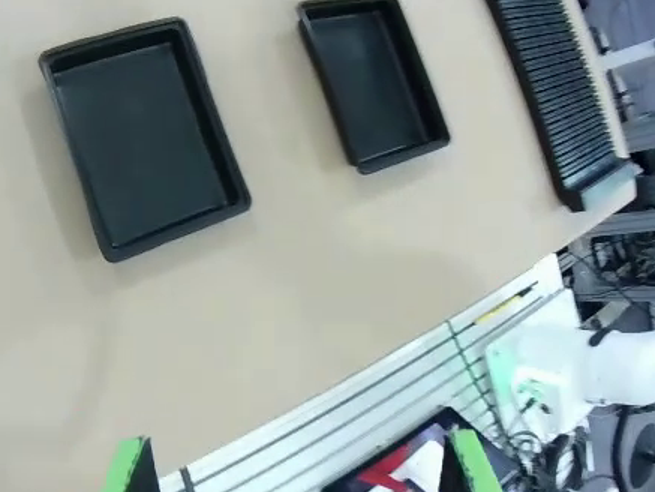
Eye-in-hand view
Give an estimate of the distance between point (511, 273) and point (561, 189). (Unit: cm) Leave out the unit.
15.7
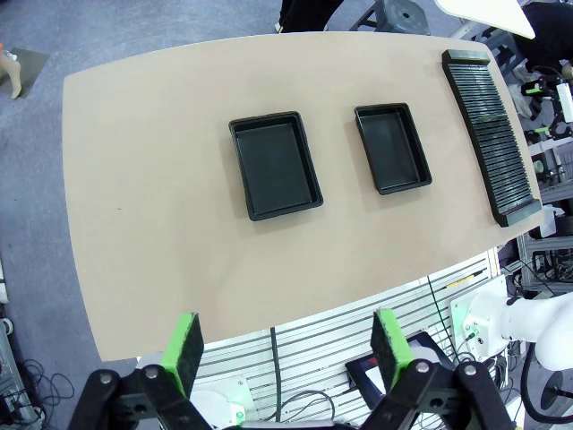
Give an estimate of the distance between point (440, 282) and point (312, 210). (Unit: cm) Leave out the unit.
46.0
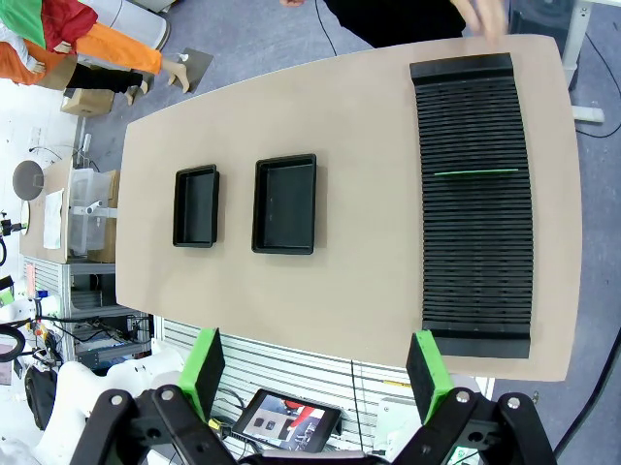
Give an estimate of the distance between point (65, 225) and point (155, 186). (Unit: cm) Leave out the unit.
108.7
